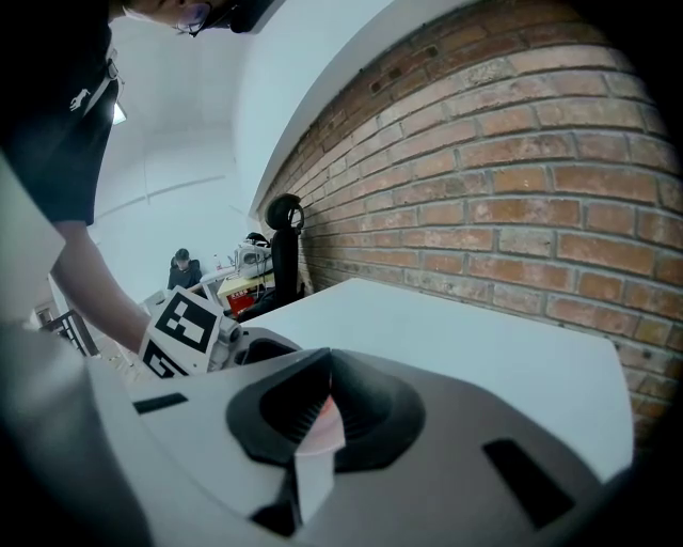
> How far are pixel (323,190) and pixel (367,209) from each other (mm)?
I'd say 278mm.
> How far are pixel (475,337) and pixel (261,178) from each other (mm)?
I'd say 1311mm.
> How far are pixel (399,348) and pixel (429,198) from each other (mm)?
I'd say 342mm.
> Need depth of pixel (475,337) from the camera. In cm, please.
Estimated at 24cm.
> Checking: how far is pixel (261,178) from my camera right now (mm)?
I'd say 960mm.
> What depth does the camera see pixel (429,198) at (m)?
I'd estimate 0.34m.
